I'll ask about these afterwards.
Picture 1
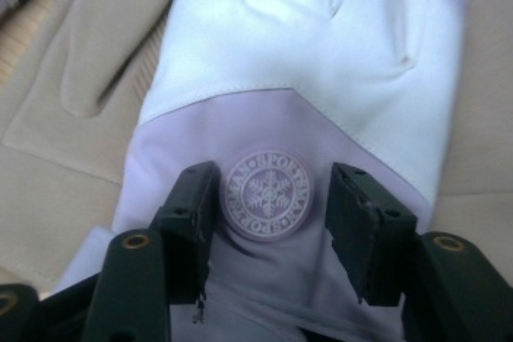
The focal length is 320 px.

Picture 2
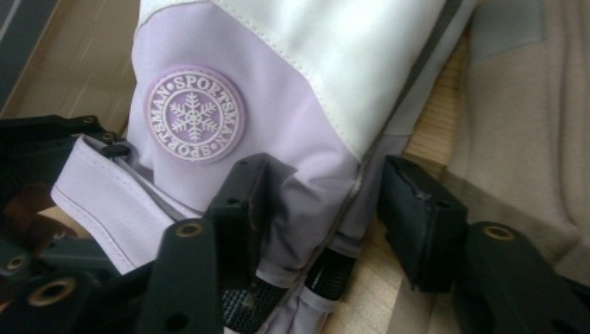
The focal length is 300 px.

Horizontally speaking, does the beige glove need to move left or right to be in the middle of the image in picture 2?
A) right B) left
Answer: B
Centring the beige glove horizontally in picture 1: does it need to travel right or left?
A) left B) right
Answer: B
